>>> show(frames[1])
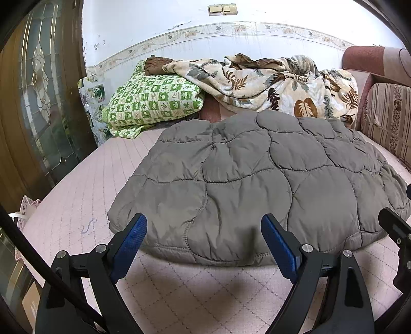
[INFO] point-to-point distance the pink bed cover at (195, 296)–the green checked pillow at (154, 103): 0.639 m.
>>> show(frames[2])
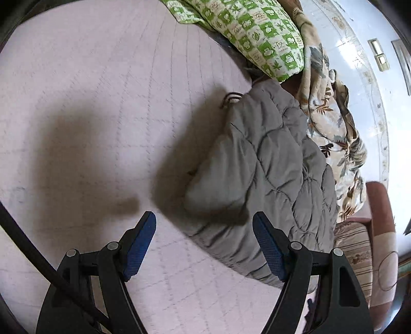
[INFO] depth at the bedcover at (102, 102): 0.134 m.
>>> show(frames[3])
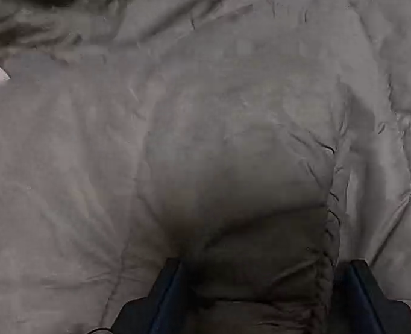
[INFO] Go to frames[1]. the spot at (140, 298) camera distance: 0.134 m.
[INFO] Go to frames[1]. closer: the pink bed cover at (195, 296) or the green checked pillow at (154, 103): The pink bed cover.
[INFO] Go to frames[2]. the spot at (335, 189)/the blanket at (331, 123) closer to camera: The blanket at (331, 123).
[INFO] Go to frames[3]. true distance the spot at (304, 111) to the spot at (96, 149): 0.078 m.
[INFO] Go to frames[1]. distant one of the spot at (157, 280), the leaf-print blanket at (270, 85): The leaf-print blanket at (270, 85).
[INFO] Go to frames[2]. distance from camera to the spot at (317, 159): 0.240 m.
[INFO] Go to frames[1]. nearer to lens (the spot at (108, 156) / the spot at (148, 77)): The spot at (108, 156).
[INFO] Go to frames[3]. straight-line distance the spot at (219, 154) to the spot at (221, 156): 0.001 m.
